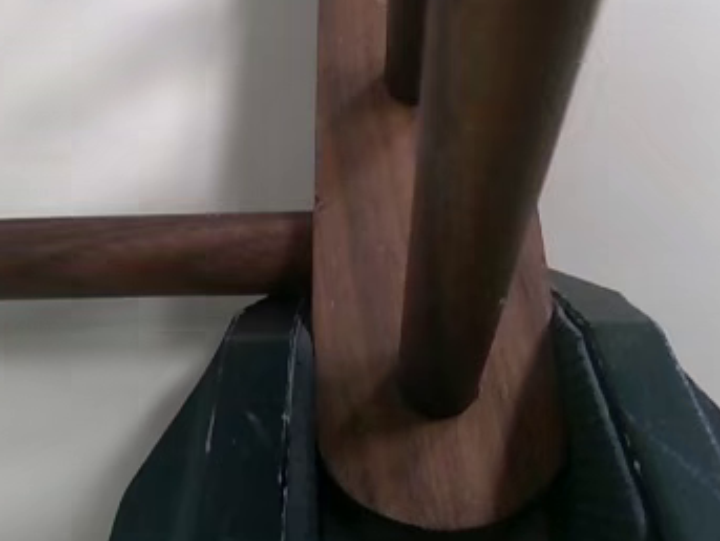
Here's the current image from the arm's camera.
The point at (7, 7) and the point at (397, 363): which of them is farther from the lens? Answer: the point at (7, 7)
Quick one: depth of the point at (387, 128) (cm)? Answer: ~9.7 cm
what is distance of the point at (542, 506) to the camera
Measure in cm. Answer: ~8.3 cm
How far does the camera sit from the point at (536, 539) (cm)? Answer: ~8.3 cm
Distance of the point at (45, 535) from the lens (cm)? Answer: ~9.1 cm
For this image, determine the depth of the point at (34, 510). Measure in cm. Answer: ~9.2 cm
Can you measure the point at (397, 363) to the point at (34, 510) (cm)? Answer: ~4.6 cm
